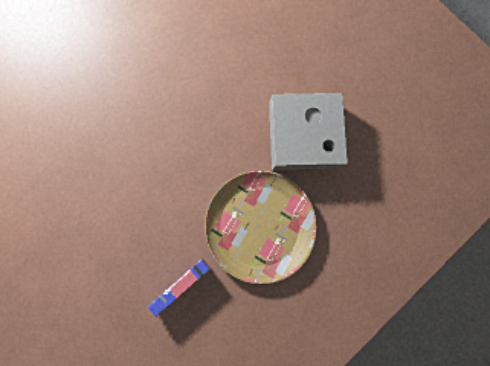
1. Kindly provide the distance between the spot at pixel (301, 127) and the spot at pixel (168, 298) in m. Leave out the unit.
0.27
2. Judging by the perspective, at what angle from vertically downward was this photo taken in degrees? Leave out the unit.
6
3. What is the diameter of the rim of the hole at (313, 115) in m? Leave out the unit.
0.02
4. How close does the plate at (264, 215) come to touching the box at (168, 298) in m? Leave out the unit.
0.01
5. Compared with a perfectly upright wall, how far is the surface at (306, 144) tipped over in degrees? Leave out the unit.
90
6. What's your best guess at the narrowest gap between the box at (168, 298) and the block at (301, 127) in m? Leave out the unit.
0.15
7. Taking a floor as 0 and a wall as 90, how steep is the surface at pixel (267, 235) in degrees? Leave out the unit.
0
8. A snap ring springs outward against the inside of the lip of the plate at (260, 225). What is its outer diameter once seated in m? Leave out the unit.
0.14
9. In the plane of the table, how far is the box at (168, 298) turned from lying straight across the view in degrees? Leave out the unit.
41
